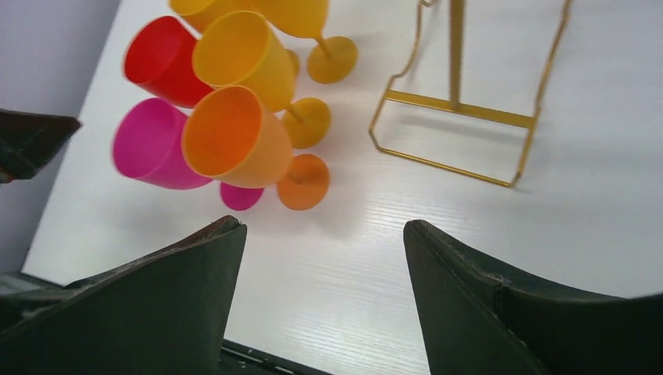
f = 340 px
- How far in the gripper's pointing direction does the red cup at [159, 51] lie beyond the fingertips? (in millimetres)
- 280 millimetres
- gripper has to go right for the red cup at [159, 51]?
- No
